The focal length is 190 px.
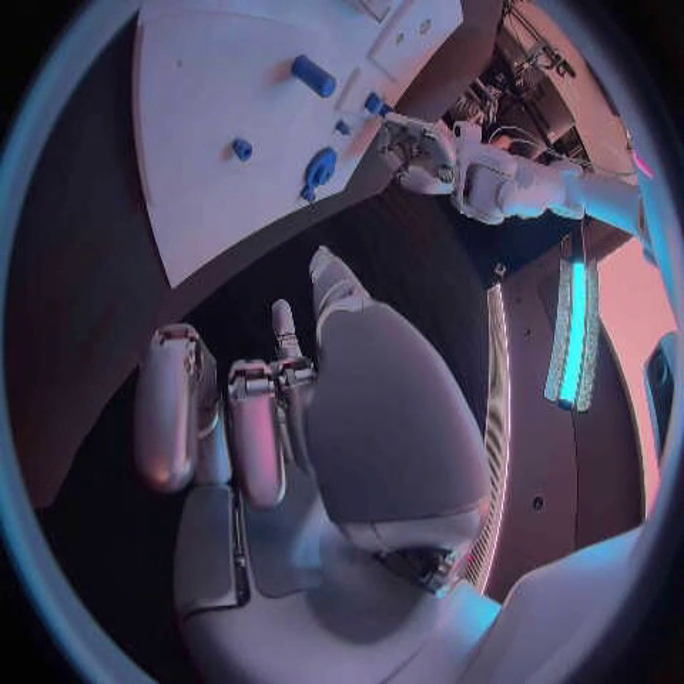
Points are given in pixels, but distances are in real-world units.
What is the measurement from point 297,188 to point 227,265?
0.152 metres

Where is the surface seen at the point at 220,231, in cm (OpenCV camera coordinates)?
(-14.2, -10.7, 19.2)

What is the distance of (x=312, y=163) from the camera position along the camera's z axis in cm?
23.3

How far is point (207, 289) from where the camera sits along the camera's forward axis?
0.268 metres

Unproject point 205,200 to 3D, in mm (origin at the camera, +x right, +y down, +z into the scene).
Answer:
(-124, -107, 137)

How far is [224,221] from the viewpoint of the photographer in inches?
7.32

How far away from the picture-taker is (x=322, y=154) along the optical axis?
23.0cm

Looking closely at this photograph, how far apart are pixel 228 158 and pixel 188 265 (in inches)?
4.63

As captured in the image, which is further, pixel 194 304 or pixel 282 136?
pixel 194 304

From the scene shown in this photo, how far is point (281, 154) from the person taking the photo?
0.574ft

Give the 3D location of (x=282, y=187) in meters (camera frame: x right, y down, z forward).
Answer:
(-0.077, -0.174, 0.231)

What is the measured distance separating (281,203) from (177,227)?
171mm

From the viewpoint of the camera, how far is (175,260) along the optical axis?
0.157m

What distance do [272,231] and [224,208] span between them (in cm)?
16.1

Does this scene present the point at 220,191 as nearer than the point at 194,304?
Yes

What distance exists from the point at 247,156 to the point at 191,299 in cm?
21.1

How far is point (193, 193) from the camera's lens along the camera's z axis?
0.117 metres

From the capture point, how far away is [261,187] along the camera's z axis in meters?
0.196

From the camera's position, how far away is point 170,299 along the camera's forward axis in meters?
0.198

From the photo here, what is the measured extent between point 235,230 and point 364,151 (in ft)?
0.953
